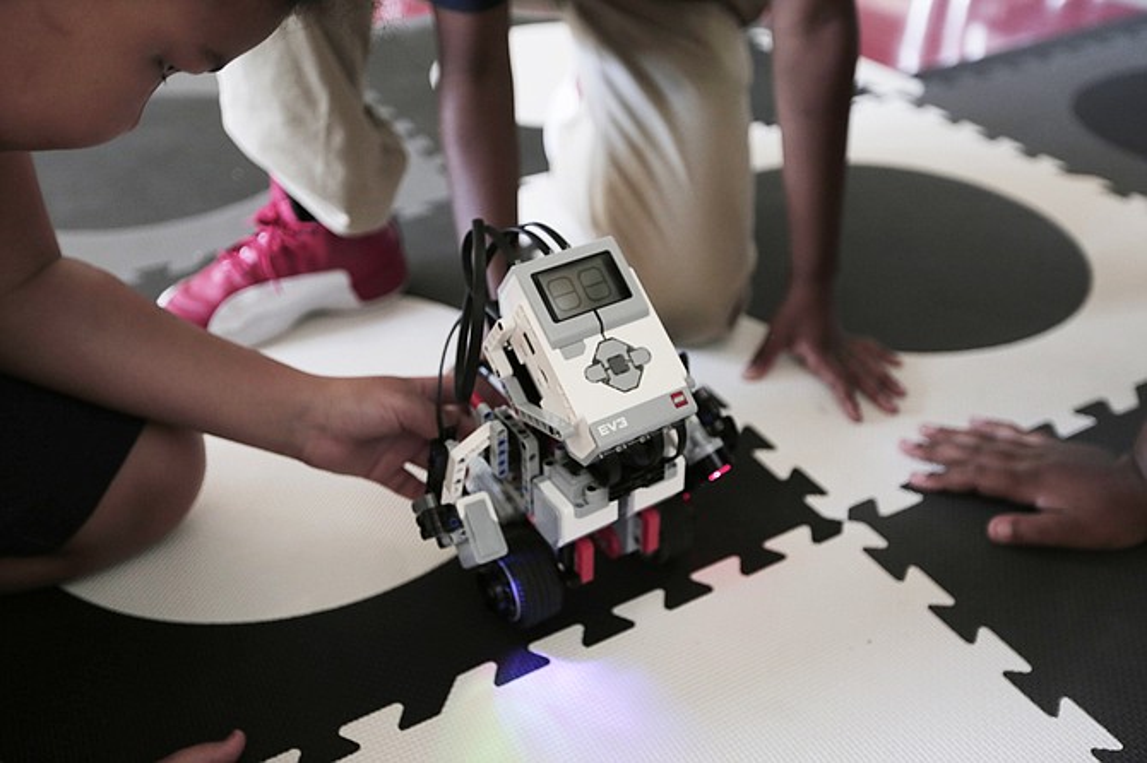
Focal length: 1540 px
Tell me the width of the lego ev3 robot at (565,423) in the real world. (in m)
0.166 m

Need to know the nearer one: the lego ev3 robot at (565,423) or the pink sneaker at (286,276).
the lego ev3 robot

